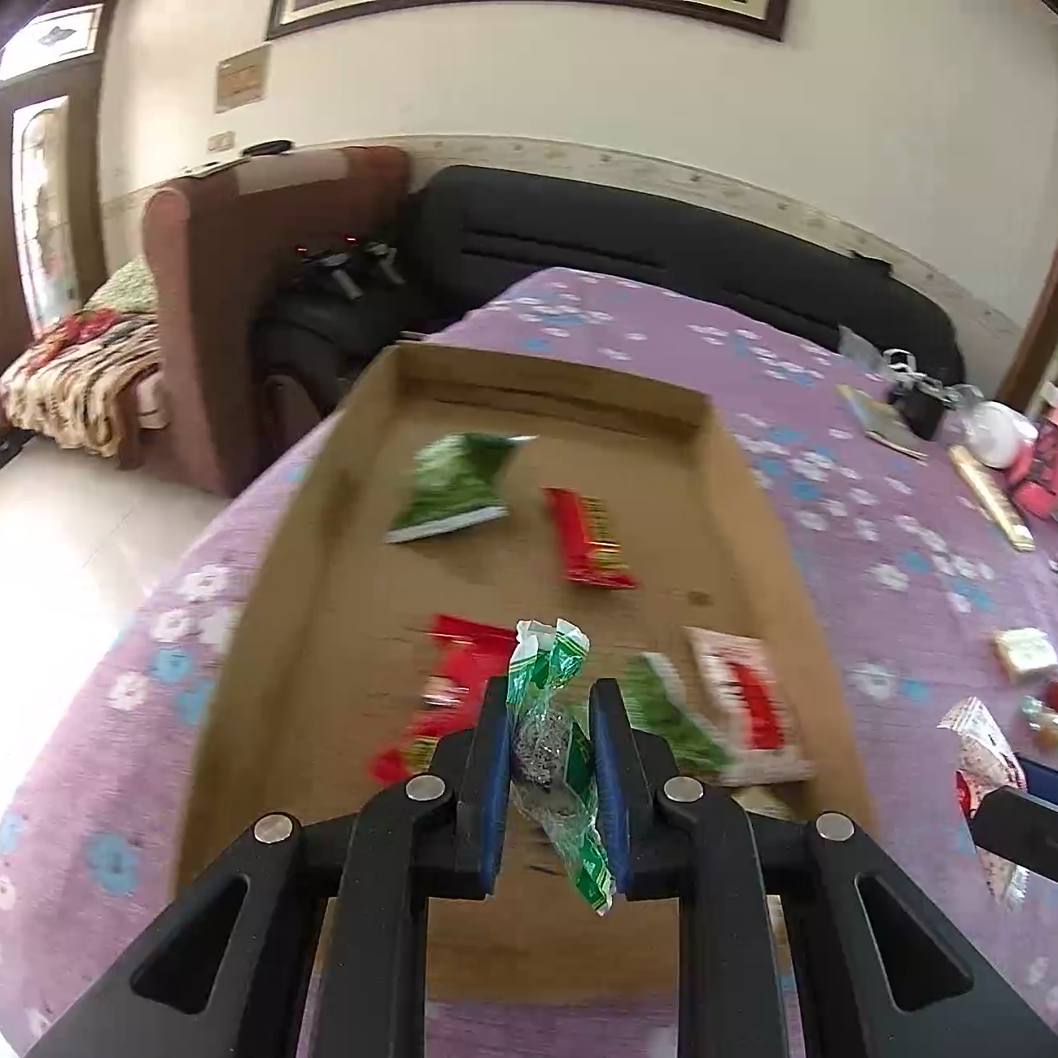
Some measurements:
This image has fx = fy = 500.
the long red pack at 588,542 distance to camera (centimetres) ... 20.9
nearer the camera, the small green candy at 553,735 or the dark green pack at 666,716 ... small green candy
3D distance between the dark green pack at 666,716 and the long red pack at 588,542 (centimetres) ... 8.4
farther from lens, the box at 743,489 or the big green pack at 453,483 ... box
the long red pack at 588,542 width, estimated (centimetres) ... 2.3
